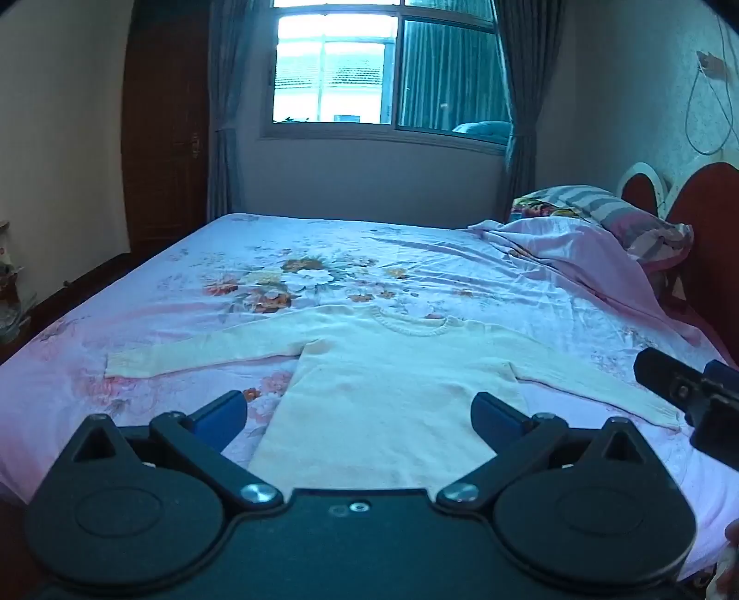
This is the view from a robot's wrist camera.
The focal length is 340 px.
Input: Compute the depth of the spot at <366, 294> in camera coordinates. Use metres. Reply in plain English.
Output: 0.82 meters from the camera.
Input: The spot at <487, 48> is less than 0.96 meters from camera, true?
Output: no
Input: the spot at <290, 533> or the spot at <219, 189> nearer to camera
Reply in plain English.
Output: The nearer one is the spot at <290, 533>.
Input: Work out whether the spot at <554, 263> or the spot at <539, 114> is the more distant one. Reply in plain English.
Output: The spot at <539, 114>, by depth.
